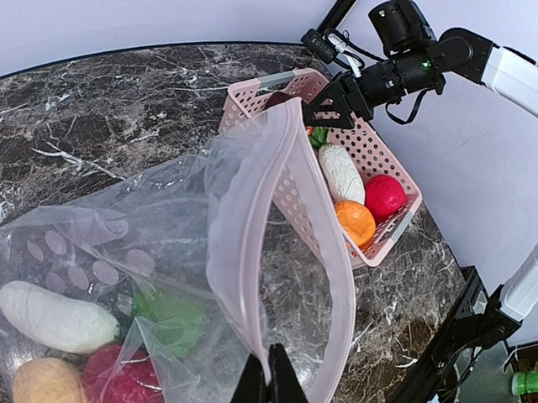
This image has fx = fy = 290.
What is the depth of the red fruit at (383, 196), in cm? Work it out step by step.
True span ≈ 6.4 cm
Edge pixels: (371, 178), (394, 212)
Apparent span = √((394 - 371)² + (212 - 178)²) = 41 px
Distance from the camera = focal length × true span / apparent span = 290 × 6.4 / 41 = 45.3 cm
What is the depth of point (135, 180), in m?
0.332
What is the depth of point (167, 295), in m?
0.256
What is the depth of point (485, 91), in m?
0.444
